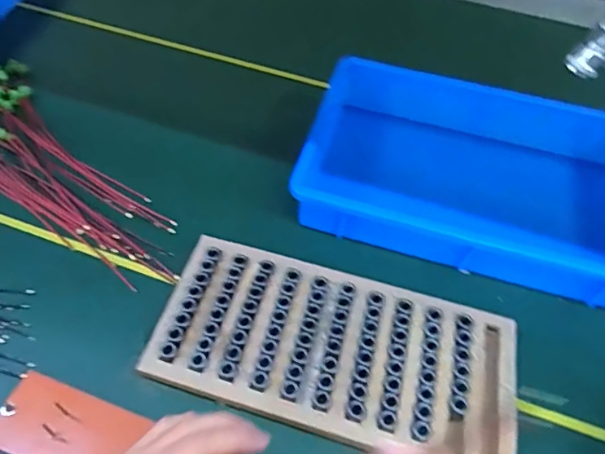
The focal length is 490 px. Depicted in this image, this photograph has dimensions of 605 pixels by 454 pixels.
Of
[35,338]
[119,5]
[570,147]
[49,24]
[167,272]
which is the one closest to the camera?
[35,338]

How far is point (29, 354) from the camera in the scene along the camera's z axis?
48.1 cm

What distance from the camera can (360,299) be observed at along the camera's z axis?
1.744ft

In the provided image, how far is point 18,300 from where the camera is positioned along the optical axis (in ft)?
1.684

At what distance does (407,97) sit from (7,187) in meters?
0.541

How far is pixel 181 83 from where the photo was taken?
81.0cm

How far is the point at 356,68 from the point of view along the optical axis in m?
0.675

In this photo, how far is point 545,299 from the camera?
590 millimetres

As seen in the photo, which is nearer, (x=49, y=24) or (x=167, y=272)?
(x=167, y=272)

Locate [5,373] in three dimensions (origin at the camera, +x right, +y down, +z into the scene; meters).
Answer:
(-0.292, 0.144, 0.467)

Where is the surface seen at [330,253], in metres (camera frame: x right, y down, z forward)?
(0.035, 0.034, 0.627)

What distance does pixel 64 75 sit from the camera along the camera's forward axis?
718 millimetres

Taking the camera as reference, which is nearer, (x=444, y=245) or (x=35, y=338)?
(x=35, y=338)

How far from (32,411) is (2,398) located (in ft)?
0.114

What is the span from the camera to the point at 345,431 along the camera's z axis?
450 millimetres

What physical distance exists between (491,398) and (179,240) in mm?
378

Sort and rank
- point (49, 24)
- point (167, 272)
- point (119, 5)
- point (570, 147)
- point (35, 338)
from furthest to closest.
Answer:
point (119, 5), point (49, 24), point (570, 147), point (167, 272), point (35, 338)

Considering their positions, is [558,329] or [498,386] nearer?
[498,386]

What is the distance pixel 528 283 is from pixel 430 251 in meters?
0.116

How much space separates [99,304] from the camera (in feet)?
1.716

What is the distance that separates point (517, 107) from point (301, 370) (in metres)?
0.486

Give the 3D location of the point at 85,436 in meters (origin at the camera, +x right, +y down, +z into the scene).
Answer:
(-0.200, 0.192, 0.441)

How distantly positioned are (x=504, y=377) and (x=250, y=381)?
253 mm
